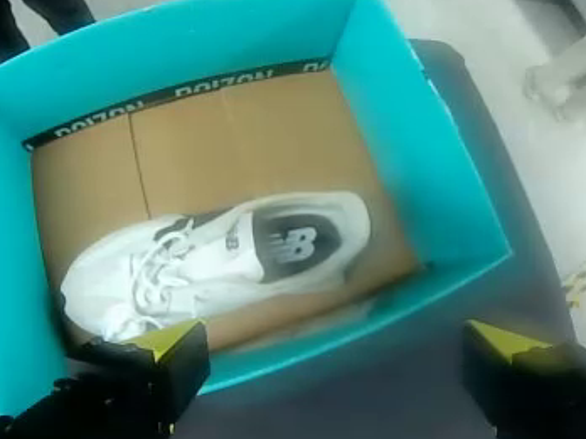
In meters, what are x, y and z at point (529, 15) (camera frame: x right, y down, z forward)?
(1.539, -1.357, 1.685)

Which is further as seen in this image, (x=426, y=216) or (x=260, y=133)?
(x=260, y=133)

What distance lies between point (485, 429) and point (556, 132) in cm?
178.6

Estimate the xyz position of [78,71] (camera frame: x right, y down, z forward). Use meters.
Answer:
(-0.207, -0.132, 0.269)

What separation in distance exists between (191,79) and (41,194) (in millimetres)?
221

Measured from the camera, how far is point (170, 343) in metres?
0.089

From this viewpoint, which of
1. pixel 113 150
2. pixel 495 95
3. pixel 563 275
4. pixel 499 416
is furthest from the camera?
pixel 495 95

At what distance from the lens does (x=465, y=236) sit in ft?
0.925

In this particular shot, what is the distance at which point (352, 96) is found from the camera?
39.1 cm

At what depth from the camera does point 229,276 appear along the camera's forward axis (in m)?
0.252

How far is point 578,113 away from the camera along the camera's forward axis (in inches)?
55.47

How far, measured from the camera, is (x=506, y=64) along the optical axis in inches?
60.20

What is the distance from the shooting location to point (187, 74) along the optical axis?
0.347 m

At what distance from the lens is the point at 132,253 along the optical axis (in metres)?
0.280

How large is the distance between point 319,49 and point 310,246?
0.248 m

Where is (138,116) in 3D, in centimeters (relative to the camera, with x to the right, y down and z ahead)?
(-18.1, -11.4, 37.3)

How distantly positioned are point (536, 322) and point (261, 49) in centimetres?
49.2

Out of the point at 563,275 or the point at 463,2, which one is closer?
the point at 563,275

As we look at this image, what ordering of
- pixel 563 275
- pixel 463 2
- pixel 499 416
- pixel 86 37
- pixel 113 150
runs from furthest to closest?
pixel 463 2 → pixel 563 275 → pixel 113 150 → pixel 86 37 → pixel 499 416

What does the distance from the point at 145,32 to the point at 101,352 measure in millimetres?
285

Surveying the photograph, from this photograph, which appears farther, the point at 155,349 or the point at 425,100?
the point at 425,100

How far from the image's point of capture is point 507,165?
43.3cm

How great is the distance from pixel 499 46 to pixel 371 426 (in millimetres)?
1998
